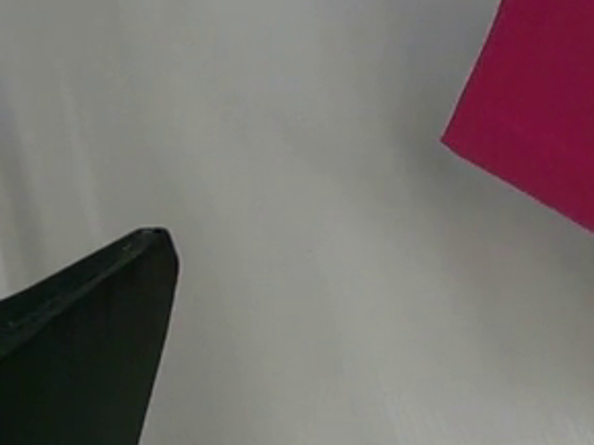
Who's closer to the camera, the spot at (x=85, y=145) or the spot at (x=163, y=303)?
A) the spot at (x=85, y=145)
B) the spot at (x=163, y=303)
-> B) the spot at (x=163, y=303)
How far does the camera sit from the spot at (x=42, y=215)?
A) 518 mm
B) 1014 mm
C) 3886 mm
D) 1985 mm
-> A) 518 mm
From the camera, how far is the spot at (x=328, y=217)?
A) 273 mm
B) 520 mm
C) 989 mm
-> B) 520 mm
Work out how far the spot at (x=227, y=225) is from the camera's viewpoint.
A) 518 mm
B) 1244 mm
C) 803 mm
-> A) 518 mm
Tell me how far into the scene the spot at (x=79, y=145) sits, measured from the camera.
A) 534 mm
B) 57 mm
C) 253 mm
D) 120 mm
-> A) 534 mm
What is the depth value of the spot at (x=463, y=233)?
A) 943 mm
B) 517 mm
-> B) 517 mm
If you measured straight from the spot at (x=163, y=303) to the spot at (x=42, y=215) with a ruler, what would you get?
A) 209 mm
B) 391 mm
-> B) 391 mm
